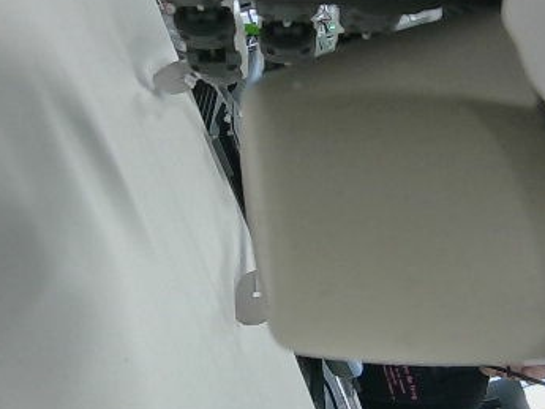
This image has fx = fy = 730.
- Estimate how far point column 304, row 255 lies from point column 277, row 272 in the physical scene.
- 0.6 centimetres
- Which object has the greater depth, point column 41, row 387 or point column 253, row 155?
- point column 41, row 387
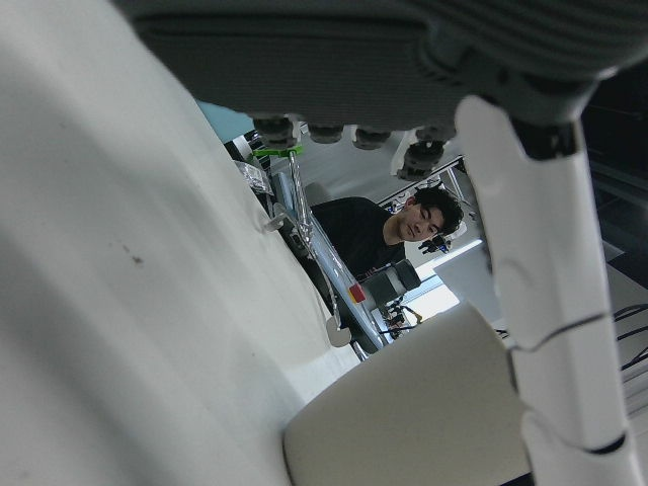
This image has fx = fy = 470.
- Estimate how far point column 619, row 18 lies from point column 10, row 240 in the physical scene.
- 13.3 centimetres
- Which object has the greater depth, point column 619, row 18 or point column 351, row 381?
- point column 351, row 381
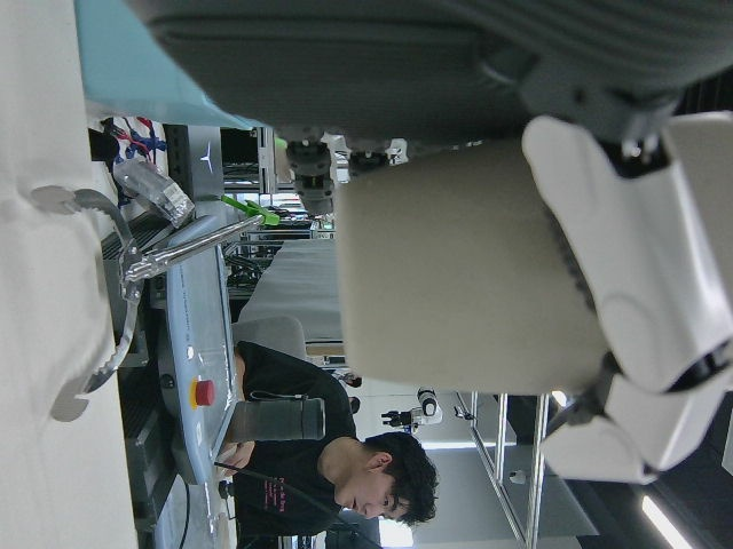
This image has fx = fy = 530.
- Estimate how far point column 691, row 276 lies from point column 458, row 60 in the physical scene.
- 4.4 centimetres
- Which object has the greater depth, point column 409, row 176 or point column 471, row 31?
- point column 409, row 176
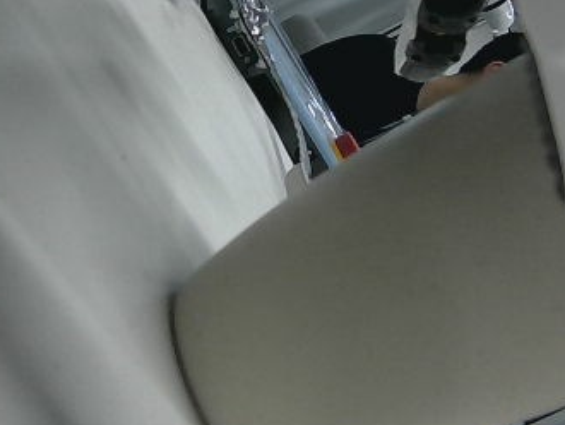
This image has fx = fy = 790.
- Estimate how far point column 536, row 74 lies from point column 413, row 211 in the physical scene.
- 7.0 centimetres
